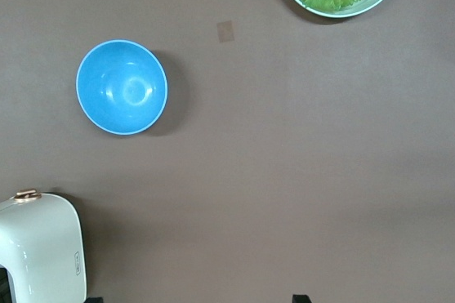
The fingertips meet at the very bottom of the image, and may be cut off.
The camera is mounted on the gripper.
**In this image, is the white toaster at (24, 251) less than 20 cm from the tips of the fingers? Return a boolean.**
false

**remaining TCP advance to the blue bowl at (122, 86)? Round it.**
roughly 36 cm

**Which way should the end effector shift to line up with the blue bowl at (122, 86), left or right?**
left

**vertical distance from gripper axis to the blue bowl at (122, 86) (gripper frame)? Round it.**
up 19 cm

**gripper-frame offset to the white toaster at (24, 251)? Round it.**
left 25 cm, then down 5 cm, then forward 25 cm

